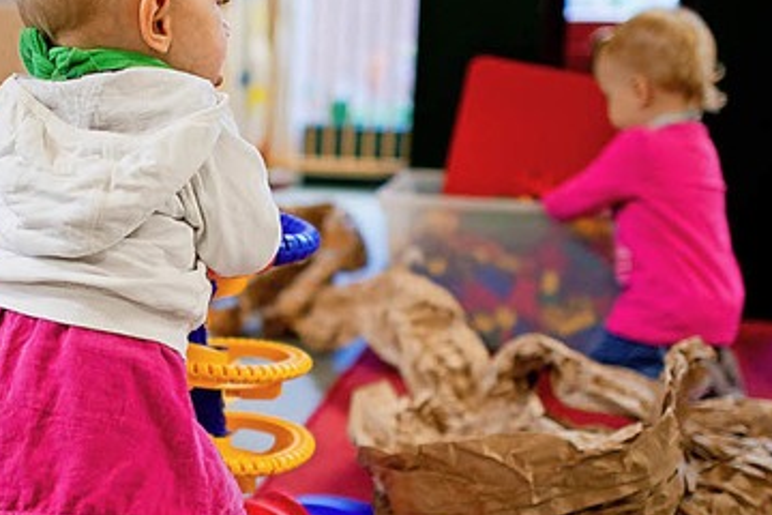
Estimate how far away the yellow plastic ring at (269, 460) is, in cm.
114.4
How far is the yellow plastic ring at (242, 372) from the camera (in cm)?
105.3
